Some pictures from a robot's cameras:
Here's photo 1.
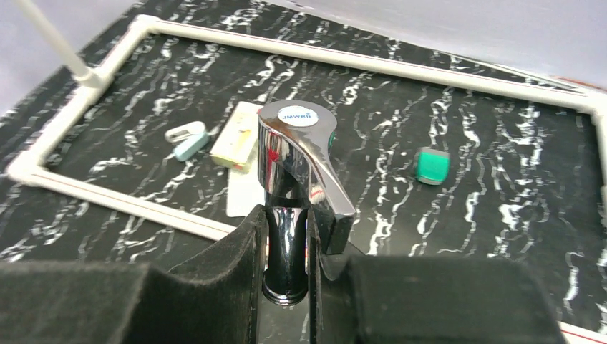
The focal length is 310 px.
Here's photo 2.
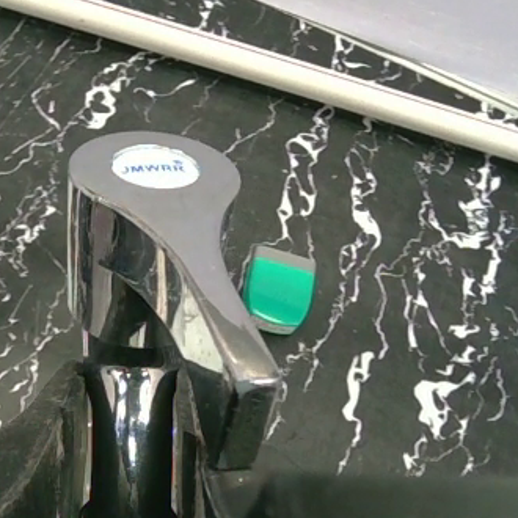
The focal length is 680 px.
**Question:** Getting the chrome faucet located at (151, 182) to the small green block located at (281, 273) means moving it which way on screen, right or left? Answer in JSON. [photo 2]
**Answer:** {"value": "right"}

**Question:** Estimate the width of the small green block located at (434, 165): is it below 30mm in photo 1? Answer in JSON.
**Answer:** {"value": false}

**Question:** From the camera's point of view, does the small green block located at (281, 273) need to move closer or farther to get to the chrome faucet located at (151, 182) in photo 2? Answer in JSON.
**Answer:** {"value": "closer"}

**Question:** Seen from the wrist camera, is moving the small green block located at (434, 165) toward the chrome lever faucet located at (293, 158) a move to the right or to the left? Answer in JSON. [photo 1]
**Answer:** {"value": "left"}

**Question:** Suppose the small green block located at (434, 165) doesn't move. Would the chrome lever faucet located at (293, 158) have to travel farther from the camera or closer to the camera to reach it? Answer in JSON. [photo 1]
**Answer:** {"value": "farther"}

